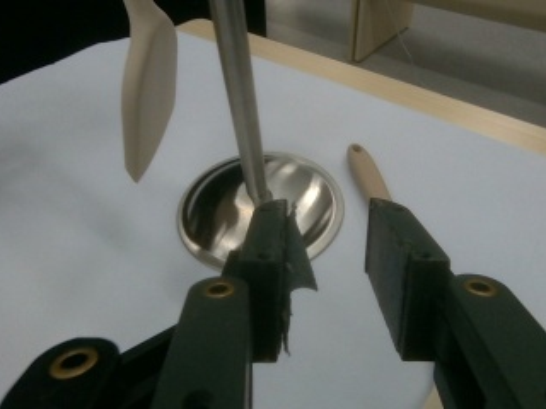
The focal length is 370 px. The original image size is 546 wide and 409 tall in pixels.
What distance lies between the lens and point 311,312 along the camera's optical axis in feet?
0.869

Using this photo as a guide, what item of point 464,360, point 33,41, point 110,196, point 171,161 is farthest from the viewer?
point 33,41

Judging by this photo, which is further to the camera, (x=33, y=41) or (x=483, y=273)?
(x=33, y=41)

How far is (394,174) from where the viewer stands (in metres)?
0.355

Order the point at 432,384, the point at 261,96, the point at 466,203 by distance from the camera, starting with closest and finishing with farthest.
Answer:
the point at 432,384
the point at 466,203
the point at 261,96

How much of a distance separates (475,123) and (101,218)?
416mm

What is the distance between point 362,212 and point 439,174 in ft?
0.305

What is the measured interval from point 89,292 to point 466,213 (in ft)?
1.043

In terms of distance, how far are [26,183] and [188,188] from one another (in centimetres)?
17.0

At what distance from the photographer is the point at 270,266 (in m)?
0.076

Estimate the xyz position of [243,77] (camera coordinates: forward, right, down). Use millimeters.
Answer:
(240, -19, -82)

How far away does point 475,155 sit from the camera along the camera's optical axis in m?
0.364

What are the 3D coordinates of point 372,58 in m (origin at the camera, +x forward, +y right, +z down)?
(1.801, 0.495, -0.721)

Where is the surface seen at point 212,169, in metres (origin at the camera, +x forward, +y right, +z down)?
(0.370, -0.059, -0.035)

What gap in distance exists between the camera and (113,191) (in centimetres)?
36.7

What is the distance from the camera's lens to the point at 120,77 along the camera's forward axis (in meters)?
0.522

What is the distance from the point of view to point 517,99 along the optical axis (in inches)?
58.30

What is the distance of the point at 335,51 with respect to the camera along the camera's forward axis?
188.9 centimetres

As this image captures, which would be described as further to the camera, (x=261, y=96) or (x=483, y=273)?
(x=261, y=96)

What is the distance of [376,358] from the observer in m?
0.238

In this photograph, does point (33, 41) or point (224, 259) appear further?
point (33, 41)

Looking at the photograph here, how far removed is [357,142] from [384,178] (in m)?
0.060

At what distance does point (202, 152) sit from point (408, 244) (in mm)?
342
